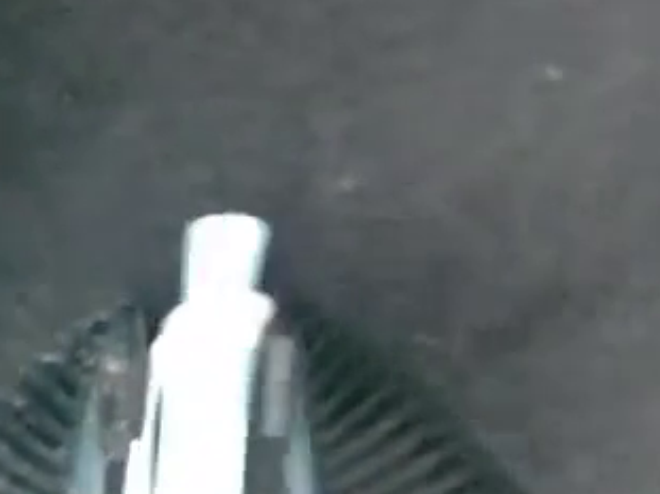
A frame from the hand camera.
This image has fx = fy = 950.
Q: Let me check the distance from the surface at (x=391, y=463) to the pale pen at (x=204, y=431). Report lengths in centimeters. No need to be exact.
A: ~3 centimeters
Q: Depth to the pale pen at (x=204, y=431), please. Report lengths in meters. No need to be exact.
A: Roughly 0.12 meters.
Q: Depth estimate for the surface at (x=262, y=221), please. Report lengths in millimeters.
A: 109 millimeters, roughly.
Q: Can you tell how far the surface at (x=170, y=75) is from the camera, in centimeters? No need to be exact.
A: Around 10 centimeters.
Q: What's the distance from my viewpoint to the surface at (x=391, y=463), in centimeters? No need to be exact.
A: The depth is 10 centimeters.
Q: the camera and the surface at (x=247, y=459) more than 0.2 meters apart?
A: no
